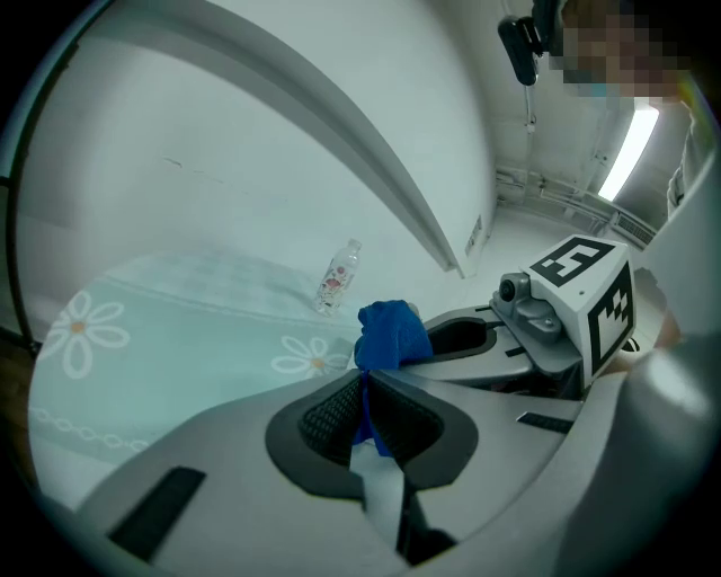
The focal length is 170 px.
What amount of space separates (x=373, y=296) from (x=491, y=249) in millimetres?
2516

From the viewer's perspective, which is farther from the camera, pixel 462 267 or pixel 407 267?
pixel 462 267

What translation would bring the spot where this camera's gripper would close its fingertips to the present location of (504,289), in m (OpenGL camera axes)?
(0.110, 0.052, -0.007)

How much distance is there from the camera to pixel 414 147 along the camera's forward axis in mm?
747

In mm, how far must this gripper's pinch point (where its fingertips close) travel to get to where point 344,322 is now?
404

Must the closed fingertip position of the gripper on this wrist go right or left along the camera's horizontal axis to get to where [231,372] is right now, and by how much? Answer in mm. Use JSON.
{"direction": "left", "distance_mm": 177}

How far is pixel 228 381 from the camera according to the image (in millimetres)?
161

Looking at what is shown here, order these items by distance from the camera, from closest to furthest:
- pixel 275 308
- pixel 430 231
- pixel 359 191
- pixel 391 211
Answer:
1. pixel 275 308
2. pixel 359 191
3. pixel 391 211
4. pixel 430 231

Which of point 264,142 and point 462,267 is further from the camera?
point 462,267

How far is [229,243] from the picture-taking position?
1.824 ft

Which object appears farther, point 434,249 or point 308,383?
point 434,249

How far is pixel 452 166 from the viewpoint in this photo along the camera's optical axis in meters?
1.05

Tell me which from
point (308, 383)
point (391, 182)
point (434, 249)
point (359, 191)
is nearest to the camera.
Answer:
point (308, 383)

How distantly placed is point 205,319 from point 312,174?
0.70 metres

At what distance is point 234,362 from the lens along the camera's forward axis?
0.631ft

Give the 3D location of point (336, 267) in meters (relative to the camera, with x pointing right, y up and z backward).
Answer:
(-0.070, 0.053, -0.456)

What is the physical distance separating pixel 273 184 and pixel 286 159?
116 millimetres

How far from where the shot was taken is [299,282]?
0.65 m

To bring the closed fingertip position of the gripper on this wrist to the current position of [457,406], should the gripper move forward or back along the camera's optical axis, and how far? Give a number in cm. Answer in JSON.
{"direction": "back", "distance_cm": 5.8}

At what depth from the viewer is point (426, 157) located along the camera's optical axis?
837mm

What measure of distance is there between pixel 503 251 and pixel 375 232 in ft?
8.61

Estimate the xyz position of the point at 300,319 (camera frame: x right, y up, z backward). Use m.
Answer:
(-0.151, -0.079, -0.397)

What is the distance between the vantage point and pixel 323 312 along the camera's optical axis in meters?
0.48

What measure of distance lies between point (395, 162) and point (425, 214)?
0.56m

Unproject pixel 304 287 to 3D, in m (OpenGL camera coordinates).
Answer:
(-0.216, -0.004, -0.622)

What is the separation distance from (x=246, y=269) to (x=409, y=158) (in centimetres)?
93.2

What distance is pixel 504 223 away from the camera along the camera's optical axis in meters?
2.38
